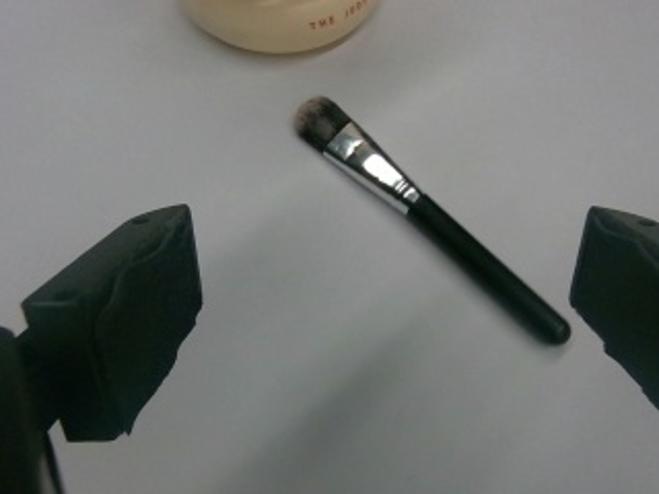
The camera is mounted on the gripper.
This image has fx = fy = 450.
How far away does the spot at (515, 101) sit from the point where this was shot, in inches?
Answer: 8.2
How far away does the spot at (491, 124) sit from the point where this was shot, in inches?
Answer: 7.9
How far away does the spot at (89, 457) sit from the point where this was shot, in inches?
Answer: 5.8
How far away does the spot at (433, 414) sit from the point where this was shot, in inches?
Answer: 6.0
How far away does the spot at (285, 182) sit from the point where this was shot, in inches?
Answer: 7.4
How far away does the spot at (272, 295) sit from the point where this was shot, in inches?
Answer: 6.6
